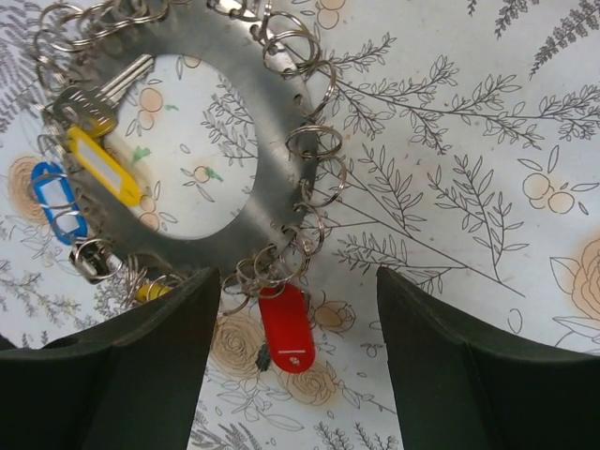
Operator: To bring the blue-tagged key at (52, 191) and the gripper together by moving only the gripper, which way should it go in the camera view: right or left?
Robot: left
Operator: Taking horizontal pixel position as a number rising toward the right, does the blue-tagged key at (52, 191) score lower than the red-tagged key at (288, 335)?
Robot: yes
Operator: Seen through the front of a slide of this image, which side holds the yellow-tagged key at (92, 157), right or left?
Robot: left
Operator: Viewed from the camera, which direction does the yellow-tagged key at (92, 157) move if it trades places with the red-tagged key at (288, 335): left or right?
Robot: right
